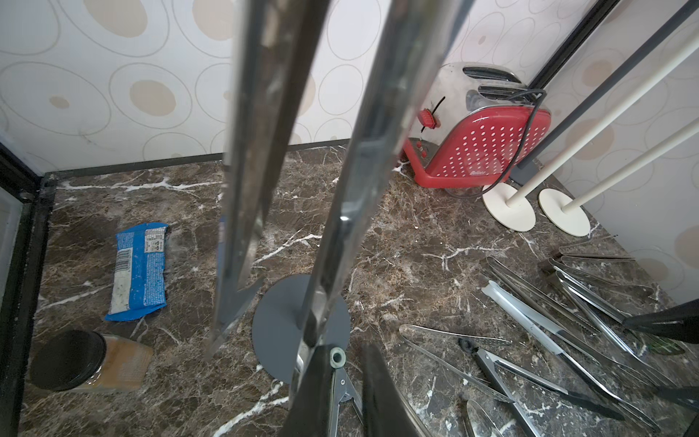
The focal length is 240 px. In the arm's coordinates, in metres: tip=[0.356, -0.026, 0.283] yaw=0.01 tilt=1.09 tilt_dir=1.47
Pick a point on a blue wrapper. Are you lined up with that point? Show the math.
Blue wrapper: pixel (138, 270)
Going straight down, the gripper lands at: (303, 388)
Gap right in the image ≈ -0.236 m
Gap up in the image ≈ 0.123 m
Image right, in the arm's axes = (cos(yaw), sin(yaw)) = (cos(0.01), sin(0.01)) = (1.000, 0.010)
Image up, in the arm's axes = (-sin(yaw), cos(yaw)) = (-0.010, 1.000)
Move = gap right × image right + gap up × image up = -0.236 × (1.000, 0.010) + 0.123 × (-0.010, 1.000) = (-0.237, 0.121) m
Goal = tip + move = (0.356, -0.026) + (-0.237, 0.121) = (0.119, 0.095) m
Distance to move = √((-0.237)² + 0.121²) = 0.266 m
Lined up (within 0.02 m)? 0.266 ≥ 0.02, so no
